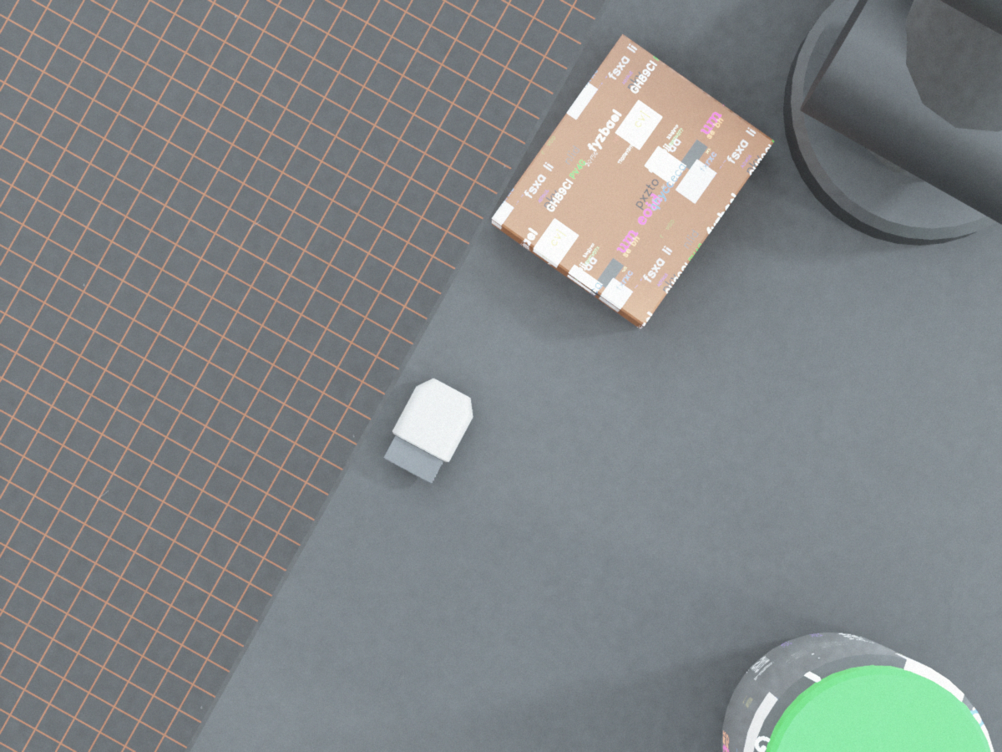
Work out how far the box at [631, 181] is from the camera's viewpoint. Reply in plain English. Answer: I'd estimate 39.5 inches.
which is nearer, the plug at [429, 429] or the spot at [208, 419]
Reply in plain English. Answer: The plug at [429, 429].
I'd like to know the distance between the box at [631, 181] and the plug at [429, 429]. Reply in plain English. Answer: That's roughly 4.9 inches.
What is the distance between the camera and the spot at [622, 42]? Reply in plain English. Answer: It's 39.5 inches away.
